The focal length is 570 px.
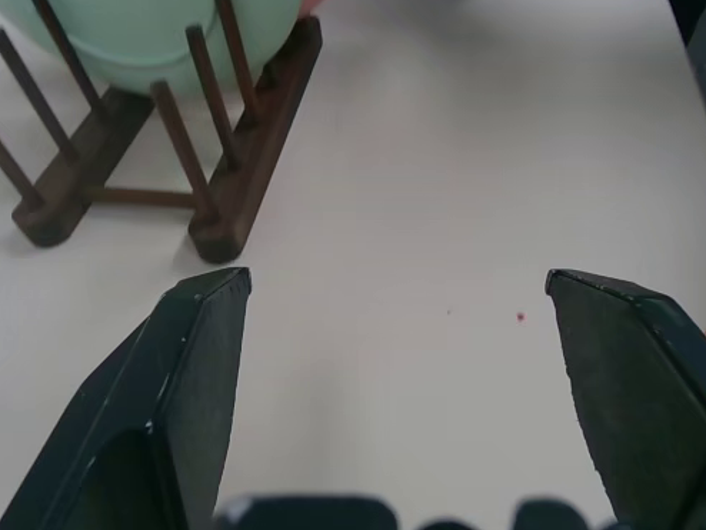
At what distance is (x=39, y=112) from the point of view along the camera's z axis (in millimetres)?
269

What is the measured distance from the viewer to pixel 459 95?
0.327 m

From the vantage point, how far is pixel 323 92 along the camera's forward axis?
338 mm

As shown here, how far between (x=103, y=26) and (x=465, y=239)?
20.5 centimetres

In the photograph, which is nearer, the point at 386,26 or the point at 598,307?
the point at 598,307

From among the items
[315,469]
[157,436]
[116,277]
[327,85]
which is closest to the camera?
[157,436]

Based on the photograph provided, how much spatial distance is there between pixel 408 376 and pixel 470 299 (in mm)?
45

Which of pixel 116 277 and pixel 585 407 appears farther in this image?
pixel 116 277

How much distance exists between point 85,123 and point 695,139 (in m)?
0.330

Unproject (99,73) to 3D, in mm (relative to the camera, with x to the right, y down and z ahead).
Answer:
(-137, -103, 299)

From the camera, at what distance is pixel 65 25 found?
276mm

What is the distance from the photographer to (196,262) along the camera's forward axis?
0.267m

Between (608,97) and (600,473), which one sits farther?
(608,97)

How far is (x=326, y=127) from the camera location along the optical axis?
0.318 meters

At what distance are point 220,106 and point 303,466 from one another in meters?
0.154

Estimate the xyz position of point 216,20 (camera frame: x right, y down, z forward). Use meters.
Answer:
(-0.064, -0.114, 0.259)

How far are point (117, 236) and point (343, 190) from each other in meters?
0.115

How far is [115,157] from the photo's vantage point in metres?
0.312

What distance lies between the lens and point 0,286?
0.267 metres

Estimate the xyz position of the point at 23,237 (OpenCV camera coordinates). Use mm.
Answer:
(-167, -14, 285)

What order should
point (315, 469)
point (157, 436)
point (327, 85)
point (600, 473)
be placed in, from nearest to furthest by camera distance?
point (157, 436), point (600, 473), point (315, 469), point (327, 85)

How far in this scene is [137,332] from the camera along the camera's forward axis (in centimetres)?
7.2

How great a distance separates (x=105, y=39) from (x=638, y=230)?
0.274 m
